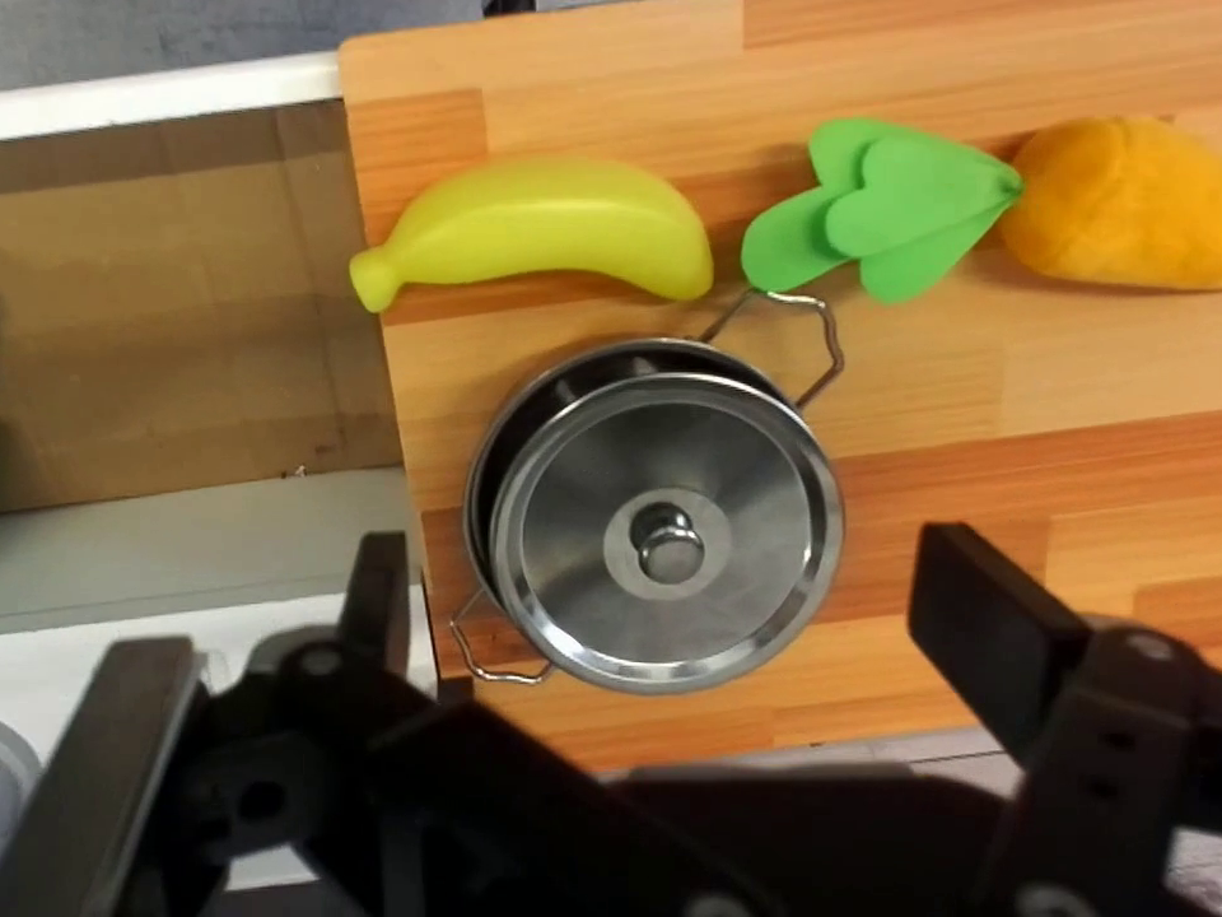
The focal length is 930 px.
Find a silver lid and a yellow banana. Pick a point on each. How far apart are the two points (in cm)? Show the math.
Silver lid: at (570, 510), depth ≈ 26.3 cm
Yellow banana: at (558, 229), depth ≈ 24.1 cm
Offset in the image plane ≈ 7.4 cm
Depth offset = 26.3 − 24.1 = 2.2 cm
Straight-line distance = √(offset in the image plane² + depth offset²) = √(7.4² + 2.2²) = 7.7 cm
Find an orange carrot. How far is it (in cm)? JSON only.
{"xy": [1156, 210], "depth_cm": 23.3}
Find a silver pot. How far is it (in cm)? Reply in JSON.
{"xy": [484, 484], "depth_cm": 26.6}
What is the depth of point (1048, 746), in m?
0.086
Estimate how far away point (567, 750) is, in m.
0.332
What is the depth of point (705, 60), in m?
0.247
